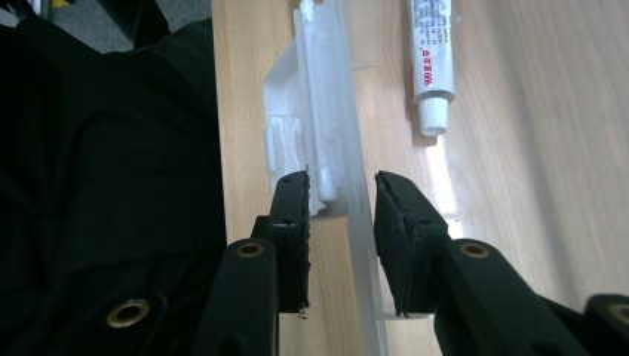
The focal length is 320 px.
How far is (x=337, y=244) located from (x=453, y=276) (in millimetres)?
114

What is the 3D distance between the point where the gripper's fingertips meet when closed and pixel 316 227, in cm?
7.1

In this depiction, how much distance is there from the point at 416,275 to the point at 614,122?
0.560ft

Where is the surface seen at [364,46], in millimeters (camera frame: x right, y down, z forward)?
(31, -80, 197)

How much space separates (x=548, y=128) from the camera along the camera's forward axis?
0.566 ft

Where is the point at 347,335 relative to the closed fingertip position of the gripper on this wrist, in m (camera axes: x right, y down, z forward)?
(0.009, 0.076, 0.056)

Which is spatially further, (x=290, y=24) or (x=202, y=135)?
(x=202, y=135)

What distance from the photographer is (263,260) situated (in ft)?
0.22

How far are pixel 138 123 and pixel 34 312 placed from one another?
0.436 ft

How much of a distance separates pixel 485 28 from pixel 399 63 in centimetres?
5.3

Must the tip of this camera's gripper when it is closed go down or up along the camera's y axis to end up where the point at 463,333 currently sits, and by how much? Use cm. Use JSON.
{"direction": "down", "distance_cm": 2.3}

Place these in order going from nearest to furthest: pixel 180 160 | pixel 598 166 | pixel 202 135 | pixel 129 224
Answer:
pixel 598 166 → pixel 129 224 → pixel 180 160 → pixel 202 135

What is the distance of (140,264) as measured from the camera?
0.639 ft

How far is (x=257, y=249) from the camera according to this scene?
70mm

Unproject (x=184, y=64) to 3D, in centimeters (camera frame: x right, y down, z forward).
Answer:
(-12.5, -10.9, 31.0)

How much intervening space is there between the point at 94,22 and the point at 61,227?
3.666 feet

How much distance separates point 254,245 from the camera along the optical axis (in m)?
0.07

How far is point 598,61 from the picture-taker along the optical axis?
17.5cm

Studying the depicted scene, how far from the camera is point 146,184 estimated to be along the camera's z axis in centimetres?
20.7

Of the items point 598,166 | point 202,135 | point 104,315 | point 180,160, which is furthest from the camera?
point 202,135

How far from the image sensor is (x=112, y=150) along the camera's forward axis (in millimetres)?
208

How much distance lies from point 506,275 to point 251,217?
14.4 centimetres

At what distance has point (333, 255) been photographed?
0.18 metres

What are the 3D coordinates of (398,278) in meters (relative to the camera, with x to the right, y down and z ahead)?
(0.022, 0.026, 0.083)

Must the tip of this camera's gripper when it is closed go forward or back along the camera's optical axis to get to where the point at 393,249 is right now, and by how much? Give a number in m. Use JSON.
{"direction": "back", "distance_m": 0.027}

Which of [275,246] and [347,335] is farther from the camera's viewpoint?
[347,335]
